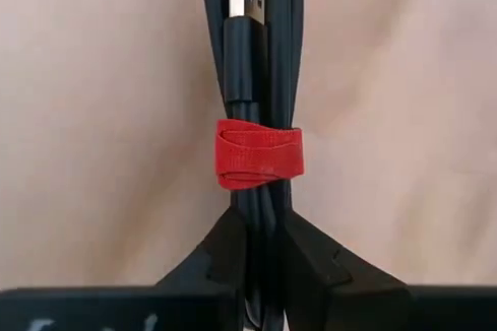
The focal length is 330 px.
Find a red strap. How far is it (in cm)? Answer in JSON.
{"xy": [258, 153], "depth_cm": 8.4}
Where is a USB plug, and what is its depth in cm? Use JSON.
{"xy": [248, 2], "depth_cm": 8.8}
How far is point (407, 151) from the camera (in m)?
0.15
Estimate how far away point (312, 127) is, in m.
0.13
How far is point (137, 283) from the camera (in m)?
0.11
